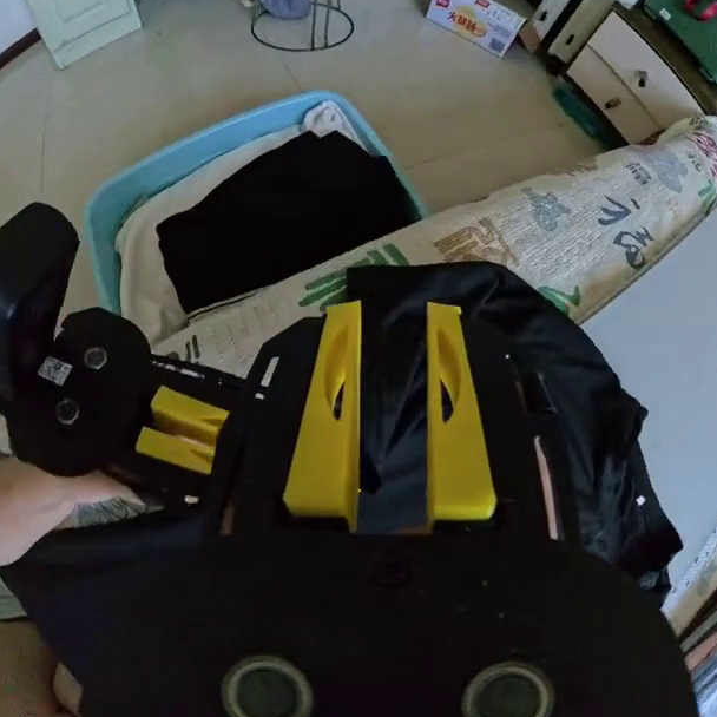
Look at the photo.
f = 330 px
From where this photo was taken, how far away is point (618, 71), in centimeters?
78.5 centimeters from the camera.
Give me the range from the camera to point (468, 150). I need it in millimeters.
Close to 1039 millimeters.
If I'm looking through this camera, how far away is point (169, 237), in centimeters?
Somewhere near 54.1 centimeters.
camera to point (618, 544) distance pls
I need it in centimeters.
Maybe 33.9 centimeters.
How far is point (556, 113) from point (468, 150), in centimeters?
That's roughly 64.7 centimeters.
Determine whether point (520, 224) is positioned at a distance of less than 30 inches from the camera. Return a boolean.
true
